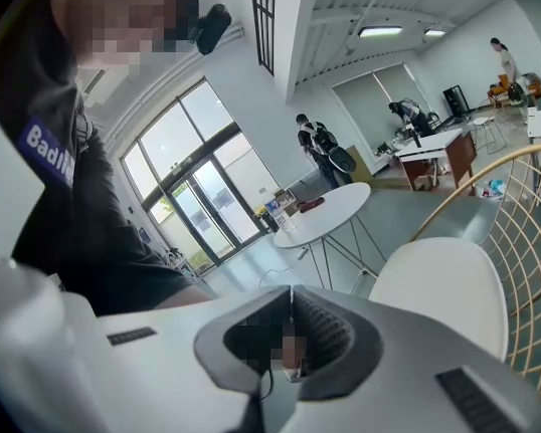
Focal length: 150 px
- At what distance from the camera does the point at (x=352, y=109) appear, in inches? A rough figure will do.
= 121
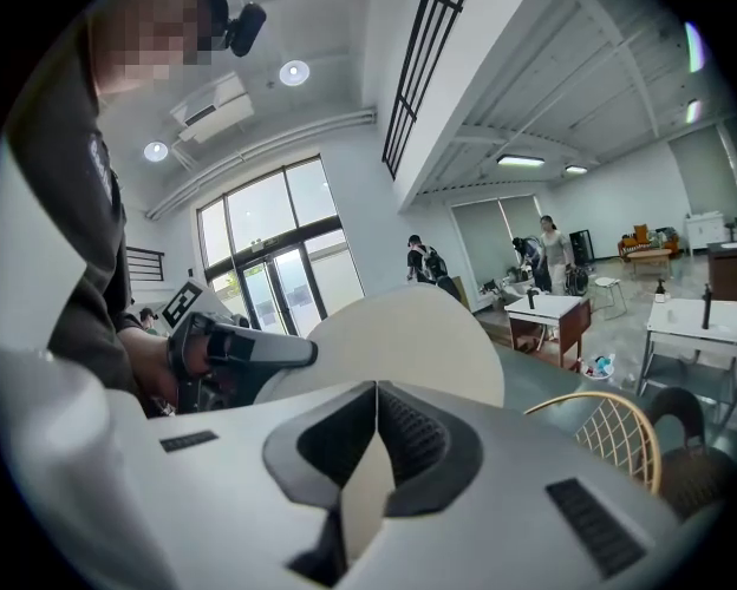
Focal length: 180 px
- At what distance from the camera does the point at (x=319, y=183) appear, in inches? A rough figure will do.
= 144
